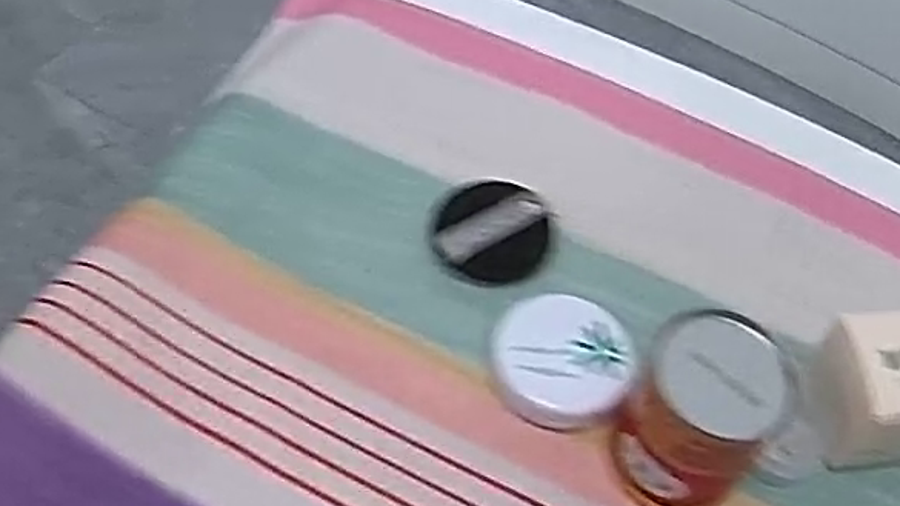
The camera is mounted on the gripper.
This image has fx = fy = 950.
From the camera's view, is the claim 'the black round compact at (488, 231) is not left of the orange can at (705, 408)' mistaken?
yes
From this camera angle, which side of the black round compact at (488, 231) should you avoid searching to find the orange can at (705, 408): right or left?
left
